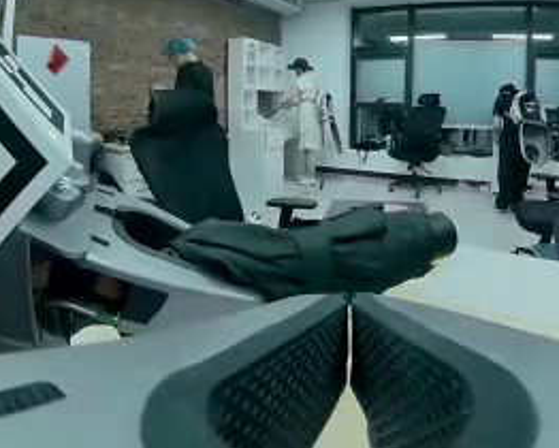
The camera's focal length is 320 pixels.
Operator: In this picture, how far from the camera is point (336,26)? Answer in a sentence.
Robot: It's roughly 4.13 metres from the lens.
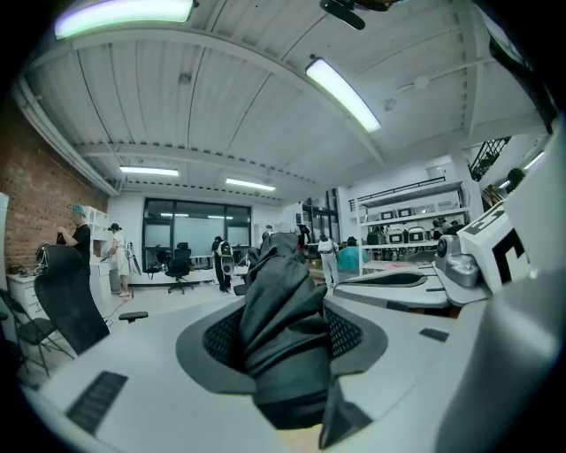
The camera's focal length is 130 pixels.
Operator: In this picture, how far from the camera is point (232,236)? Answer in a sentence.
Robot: It's roughly 4.55 metres from the lens.
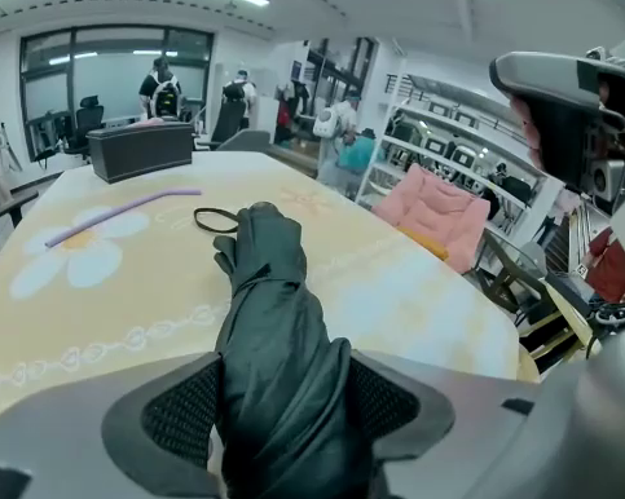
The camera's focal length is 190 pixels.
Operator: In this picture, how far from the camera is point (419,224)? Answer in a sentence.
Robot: It's roughly 1.34 metres from the lens.
